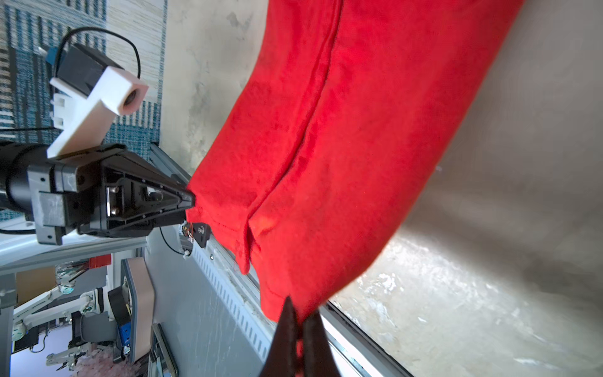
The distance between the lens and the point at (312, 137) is 19.2cm.
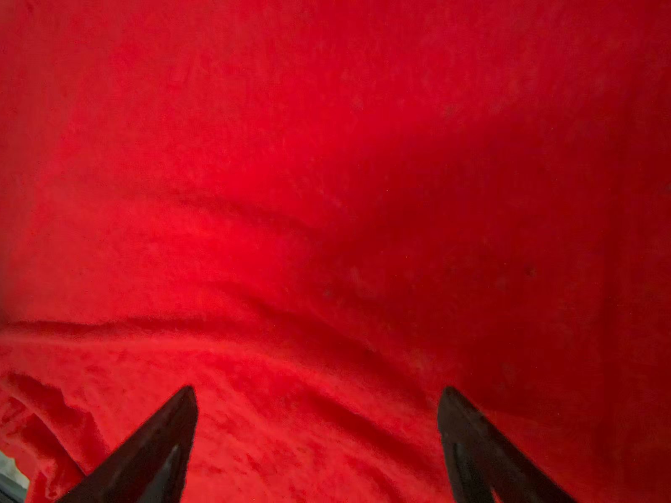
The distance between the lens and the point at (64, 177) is 20.5cm.
